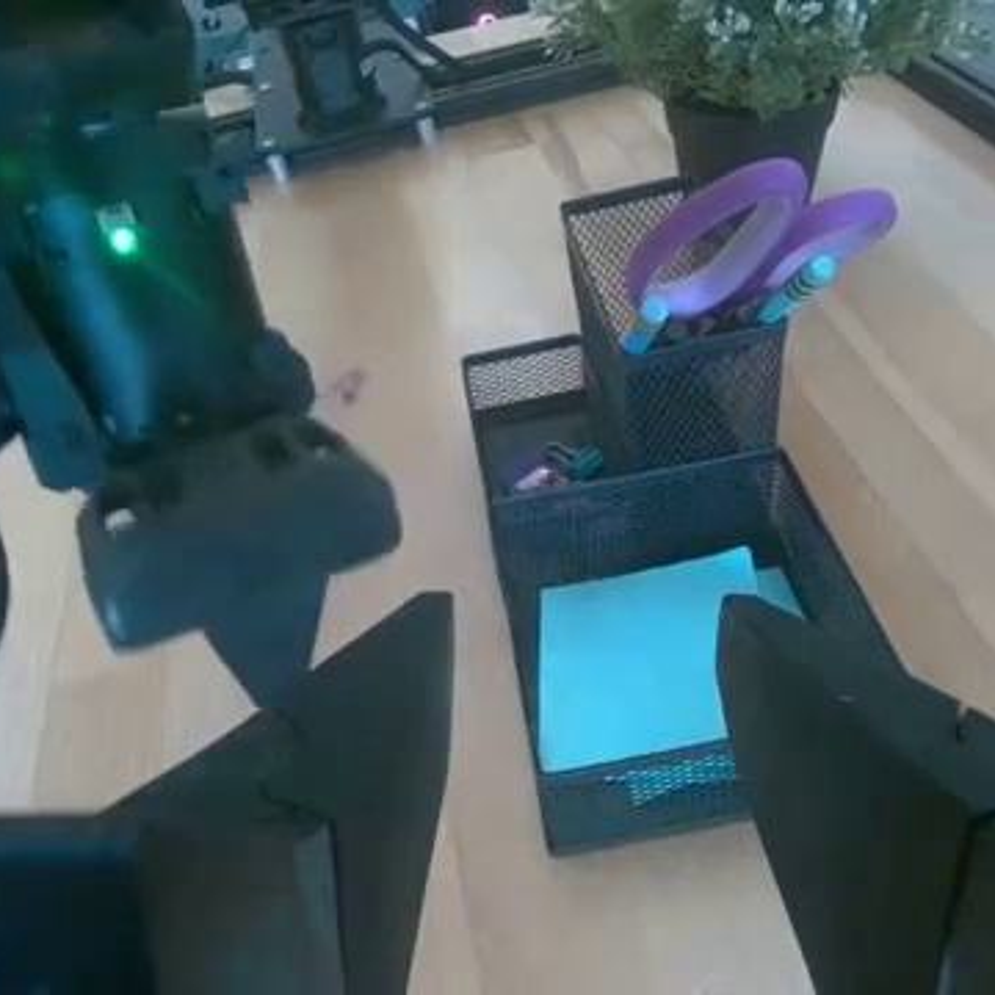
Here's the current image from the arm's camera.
| required lateral move for the blue pen @ [811, 277] | right |
| fingertip-to-organizer @ [689, 396] lateral offset (m) | right by 0.046 |
| forward reach from the jaw tips to the organizer @ [689, 396] (m) | 0.187 |
| EE vertical move in image to aim at the blue pen @ [811, 277] | up |
